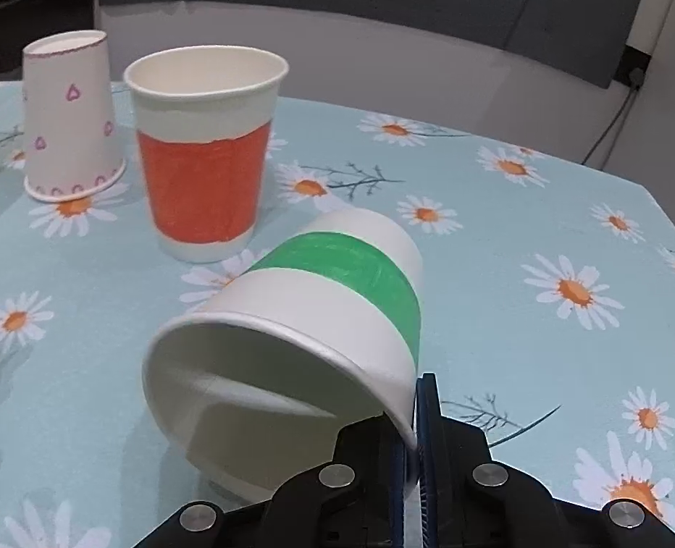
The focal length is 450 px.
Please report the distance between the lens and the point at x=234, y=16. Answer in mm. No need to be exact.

around 798 millimetres

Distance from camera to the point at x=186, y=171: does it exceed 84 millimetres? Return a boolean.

true

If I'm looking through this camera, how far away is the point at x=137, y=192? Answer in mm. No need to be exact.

around 251 millimetres

